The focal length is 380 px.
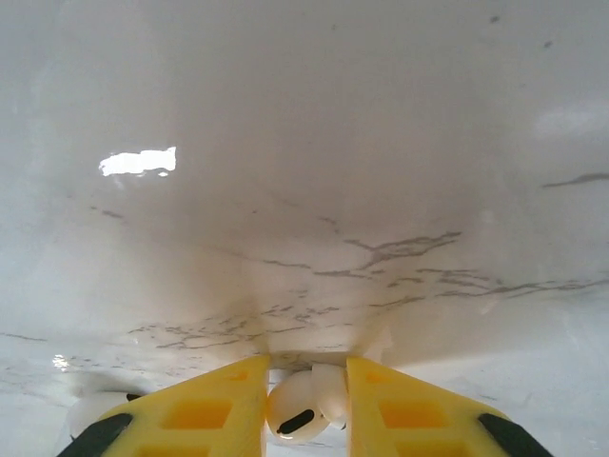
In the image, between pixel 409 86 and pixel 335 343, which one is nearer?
pixel 409 86

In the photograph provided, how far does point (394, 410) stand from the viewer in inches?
2.77

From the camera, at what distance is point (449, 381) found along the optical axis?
97 millimetres

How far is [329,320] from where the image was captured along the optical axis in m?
0.078

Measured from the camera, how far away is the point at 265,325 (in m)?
0.080

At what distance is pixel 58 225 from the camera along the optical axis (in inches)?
2.38

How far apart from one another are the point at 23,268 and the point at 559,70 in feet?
0.290

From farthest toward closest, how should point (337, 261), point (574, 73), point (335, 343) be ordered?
point (335, 343) → point (337, 261) → point (574, 73)

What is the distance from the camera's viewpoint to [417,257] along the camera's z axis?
0.063m

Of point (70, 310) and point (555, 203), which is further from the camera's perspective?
point (70, 310)

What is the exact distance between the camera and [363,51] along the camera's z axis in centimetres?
4.0

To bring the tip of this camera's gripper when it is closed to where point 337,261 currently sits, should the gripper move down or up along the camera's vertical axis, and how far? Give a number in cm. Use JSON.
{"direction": "up", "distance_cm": 3.0}

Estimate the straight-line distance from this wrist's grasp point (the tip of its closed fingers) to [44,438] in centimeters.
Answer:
12.2

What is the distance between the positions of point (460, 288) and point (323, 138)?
40 mm

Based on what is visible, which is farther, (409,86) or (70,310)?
(70,310)

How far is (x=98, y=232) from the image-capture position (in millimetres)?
61

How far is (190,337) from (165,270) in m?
0.024

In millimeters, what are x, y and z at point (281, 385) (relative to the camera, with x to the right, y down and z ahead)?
(-6, 37, 90)

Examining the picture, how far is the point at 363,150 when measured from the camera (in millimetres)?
49

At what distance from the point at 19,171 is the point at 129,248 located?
0.76 inches

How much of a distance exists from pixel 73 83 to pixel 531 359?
0.102 meters

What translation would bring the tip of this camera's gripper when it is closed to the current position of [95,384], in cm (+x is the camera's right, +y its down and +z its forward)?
(-6.0, 0.8, 1.3)

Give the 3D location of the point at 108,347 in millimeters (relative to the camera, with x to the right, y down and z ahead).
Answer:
(-47, 28, 90)

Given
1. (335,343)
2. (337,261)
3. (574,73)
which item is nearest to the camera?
(574,73)

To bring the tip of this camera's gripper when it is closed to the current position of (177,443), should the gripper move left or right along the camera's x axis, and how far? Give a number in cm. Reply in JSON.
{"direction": "left", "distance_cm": 2.0}

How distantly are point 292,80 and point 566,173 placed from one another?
0.039 m

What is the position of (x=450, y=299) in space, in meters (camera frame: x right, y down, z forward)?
(0.028, 0.013, 0.071)
